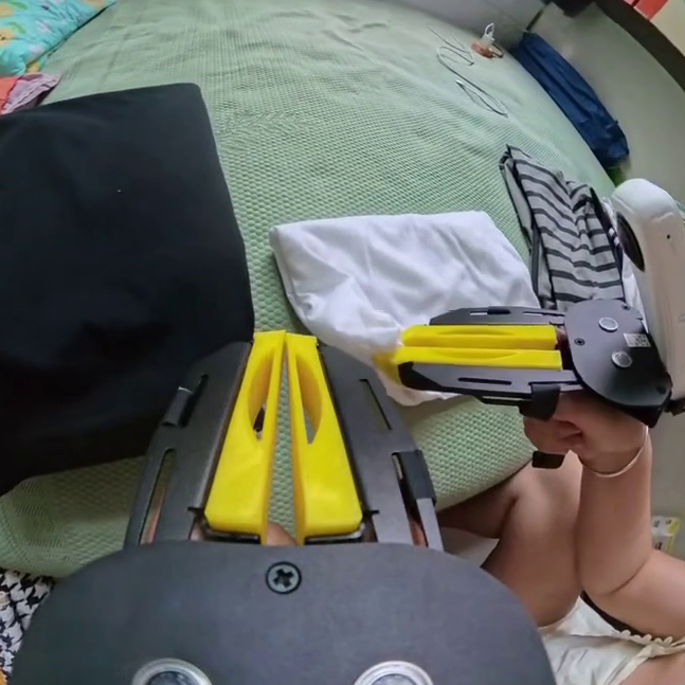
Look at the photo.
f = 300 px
(1) How far off is the spot at <209, 252> from whoever took this picture? A rough figure will do.
Solution: 22 cm.
(2) How far off is the spot at <420, 265> from whoever took this picture? A rough figure will do.
Solution: 38 cm.
(3) How far off is the spot at <540, 288> from whoever took this picture? A rough figure will do.
Solution: 47 cm.
